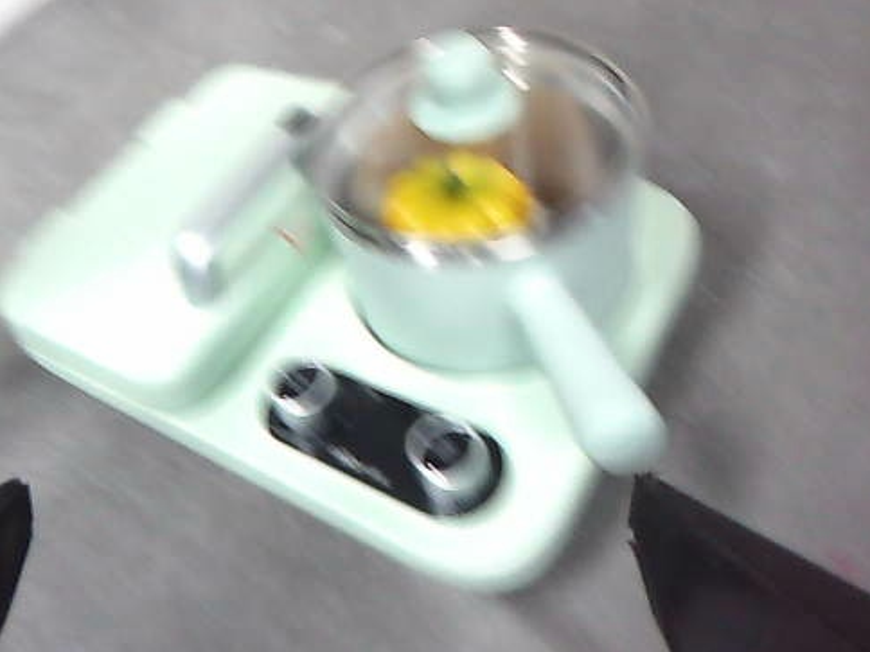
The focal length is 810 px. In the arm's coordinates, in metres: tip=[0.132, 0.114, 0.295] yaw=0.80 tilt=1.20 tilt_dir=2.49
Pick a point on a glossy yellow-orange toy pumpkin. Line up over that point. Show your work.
Glossy yellow-orange toy pumpkin: at (459, 196)
Spot straight below the gripper: below the picture
Error right in the picture ~ 0.025 m
Error up in the picture ~ 0.277 m
Picture right, in the arm's axes = (cos(yaw), sin(yaw)) = (cos(0.80), sin(0.80)) = (0.697, 0.717)
Picture up, in the arm's axes = (-sin(yaw), cos(yaw)) = (-0.717, 0.697)
Move = error right * picture right + error up * picture up = 0.025 * (0.697, 0.717) + 0.277 * (-0.717, 0.697) = (-0.181, 0.211) m
New position = tip + move = (0.132, 0.114) + (-0.181, 0.211) = (-0.049, 0.325) m
Length of the move = sqrt((-0.181)**2 + 0.211**2) = 0.278 m
Lined up already (within 0.02 m)? 0.278 >= 0.02, so no
